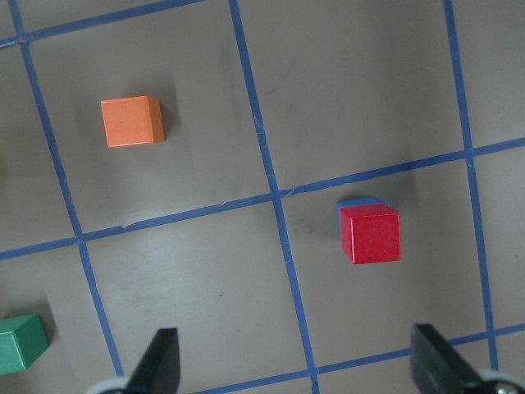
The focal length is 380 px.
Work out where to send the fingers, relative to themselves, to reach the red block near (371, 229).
right: 9.2 centimetres, up: 0.2 centimetres, forward: 21.5 centimetres

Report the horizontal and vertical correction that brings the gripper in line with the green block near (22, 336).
left: 29.8 centimetres, down: 13.9 centimetres

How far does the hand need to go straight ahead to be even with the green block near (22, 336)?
27.3 centimetres

